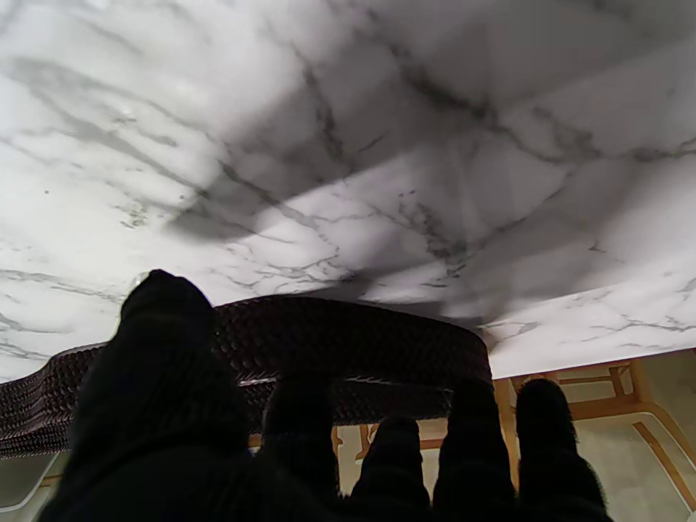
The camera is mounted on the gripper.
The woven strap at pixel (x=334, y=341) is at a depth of 149 mm.
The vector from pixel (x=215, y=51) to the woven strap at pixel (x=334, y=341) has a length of 101 mm.
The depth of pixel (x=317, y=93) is 84 mm.
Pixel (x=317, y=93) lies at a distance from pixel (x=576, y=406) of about 499 mm.
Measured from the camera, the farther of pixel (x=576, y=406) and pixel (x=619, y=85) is pixel (x=576, y=406).
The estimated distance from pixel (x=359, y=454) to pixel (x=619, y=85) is 486 mm.
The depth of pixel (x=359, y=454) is 478 mm.
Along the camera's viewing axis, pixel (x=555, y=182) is 104 mm out.
